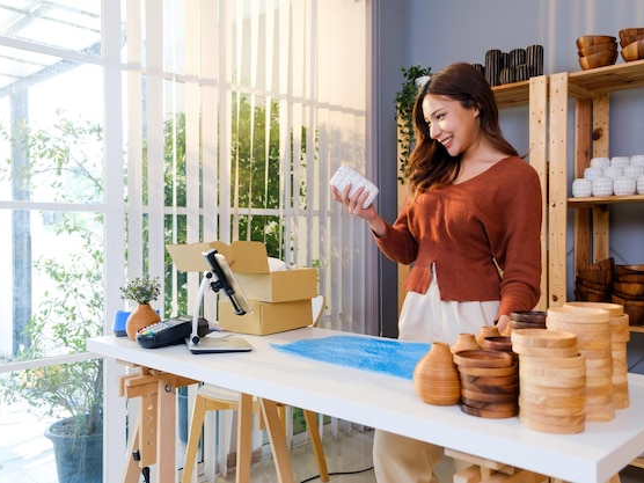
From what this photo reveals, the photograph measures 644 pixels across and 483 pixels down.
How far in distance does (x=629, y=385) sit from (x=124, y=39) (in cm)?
219

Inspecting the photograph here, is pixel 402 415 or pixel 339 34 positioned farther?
pixel 339 34

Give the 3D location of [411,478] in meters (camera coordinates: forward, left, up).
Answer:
(1.61, -0.23, -0.62)

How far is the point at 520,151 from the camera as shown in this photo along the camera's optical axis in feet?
11.1

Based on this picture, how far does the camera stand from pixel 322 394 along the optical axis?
47.7 inches

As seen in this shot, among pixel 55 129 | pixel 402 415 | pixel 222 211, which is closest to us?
pixel 402 415

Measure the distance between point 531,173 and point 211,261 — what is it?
916 mm

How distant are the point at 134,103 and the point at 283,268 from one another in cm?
100

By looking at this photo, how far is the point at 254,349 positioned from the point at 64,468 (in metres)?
1.21

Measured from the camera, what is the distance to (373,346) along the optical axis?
1.68m

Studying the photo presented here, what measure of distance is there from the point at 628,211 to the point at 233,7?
2.11 meters

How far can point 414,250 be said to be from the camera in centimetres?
205

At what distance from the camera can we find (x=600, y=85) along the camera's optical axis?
2894 millimetres

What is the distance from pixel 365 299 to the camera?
3.55 m

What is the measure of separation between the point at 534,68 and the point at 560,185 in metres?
0.60

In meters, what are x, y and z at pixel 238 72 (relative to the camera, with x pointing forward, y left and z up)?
(2.89, 0.39, 0.79)

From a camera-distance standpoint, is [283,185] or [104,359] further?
[283,185]

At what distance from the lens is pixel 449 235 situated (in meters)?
1.81

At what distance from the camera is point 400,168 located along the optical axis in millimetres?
3479

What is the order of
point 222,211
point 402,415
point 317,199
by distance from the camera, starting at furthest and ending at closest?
1. point 317,199
2. point 222,211
3. point 402,415

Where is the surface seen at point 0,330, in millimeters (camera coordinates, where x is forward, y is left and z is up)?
(2196, 1155, -320)

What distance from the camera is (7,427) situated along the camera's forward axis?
7.29ft

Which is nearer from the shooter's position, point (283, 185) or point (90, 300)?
point (90, 300)
